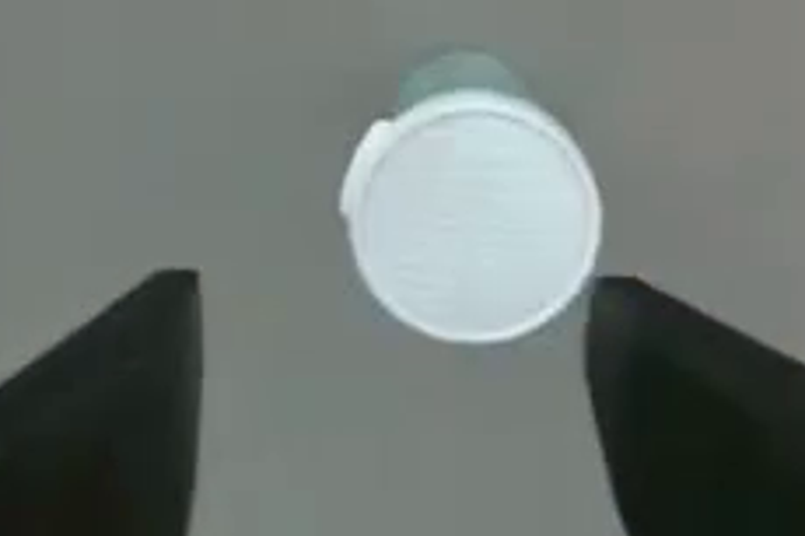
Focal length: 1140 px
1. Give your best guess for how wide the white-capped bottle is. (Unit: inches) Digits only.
1.2
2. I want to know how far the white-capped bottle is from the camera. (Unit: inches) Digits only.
5.0
